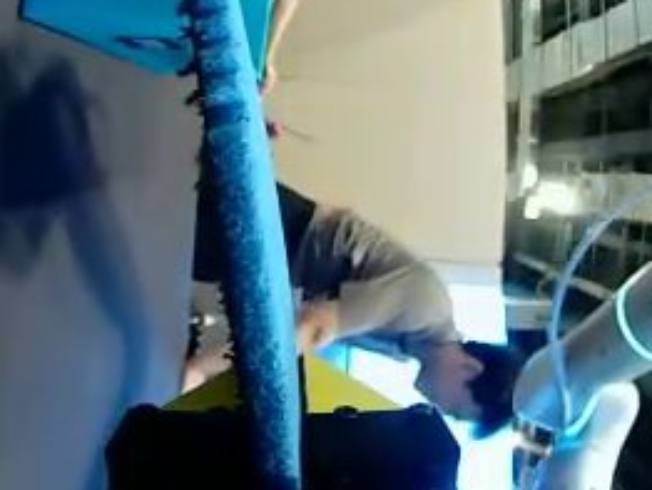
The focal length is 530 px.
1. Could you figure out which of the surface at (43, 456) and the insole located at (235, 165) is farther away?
the surface at (43, 456)
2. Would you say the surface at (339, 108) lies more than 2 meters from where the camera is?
yep
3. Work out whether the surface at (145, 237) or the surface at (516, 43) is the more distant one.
the surface at (516, 43)
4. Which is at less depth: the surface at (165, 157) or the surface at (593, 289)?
the surface at (165, 157)
